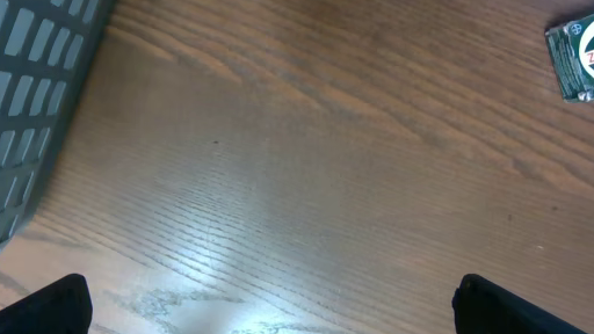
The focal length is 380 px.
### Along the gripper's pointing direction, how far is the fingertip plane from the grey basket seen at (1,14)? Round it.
Roughly 12 cm

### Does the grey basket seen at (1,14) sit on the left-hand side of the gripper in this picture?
Yes

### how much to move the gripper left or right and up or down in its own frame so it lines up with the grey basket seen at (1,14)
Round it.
13 cm left / 6 cm up

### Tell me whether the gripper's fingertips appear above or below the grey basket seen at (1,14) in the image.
Below

